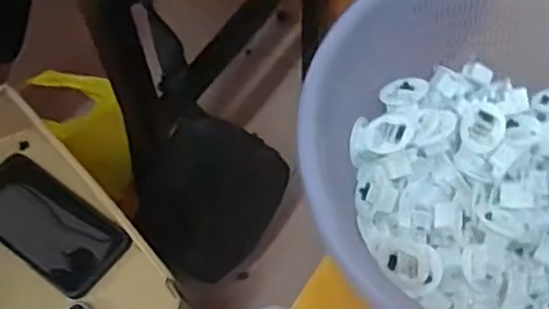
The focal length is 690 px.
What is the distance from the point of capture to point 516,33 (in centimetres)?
49.3

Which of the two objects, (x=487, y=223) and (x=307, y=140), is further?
(x=487, y=223)

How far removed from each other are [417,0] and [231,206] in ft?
1.627

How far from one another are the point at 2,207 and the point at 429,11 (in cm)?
64.5

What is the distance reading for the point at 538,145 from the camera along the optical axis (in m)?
0.458

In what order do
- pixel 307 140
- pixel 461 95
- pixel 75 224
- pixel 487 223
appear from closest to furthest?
pixel 307 140 < pixel 487 223 < pixel 461 95 < pixel 75 224

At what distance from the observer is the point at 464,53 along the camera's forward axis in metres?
0.494

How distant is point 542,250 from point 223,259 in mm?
554

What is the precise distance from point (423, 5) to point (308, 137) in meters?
0.141

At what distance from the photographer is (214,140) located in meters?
0.826

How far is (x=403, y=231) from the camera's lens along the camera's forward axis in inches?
16.48

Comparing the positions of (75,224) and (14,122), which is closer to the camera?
(14,122)

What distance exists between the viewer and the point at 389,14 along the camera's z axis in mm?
441

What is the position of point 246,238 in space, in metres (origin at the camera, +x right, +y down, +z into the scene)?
(-0.037, 0.114, 0.928)

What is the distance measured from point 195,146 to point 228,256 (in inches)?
7.36

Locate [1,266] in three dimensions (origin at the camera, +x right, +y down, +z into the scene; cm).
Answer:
(-25.0, 10.5, 64.6)

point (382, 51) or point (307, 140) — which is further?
point (382, 51)

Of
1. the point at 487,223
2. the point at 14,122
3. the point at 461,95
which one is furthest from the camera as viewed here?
the point at 14,122

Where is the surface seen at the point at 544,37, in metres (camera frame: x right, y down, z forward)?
(0.196, -0.085, 0.493)

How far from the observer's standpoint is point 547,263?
16.83 inches

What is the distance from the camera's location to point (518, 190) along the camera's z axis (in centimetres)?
43.7

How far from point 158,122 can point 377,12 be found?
15.17 inches

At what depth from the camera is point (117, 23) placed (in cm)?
64.5
